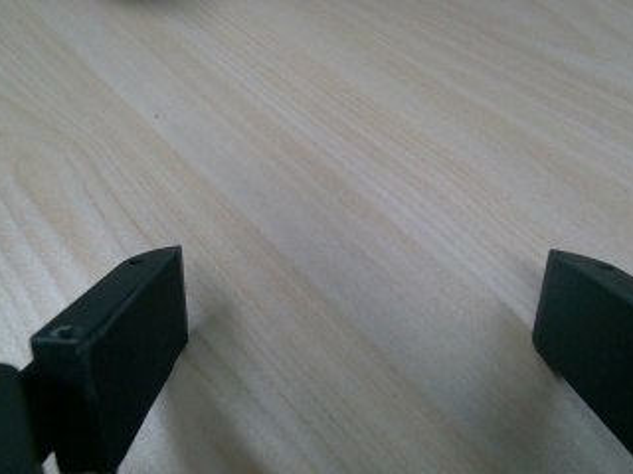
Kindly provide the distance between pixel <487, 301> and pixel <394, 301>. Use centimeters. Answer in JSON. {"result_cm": 2.3}
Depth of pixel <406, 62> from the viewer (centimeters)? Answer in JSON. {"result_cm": 14.7}
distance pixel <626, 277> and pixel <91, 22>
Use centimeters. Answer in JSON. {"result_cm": 18.2}
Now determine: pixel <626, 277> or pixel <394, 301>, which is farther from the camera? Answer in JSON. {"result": "pixel <394, 301>"}
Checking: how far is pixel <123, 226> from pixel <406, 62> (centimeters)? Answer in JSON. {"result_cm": 10.5}
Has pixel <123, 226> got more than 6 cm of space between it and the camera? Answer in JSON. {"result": true}
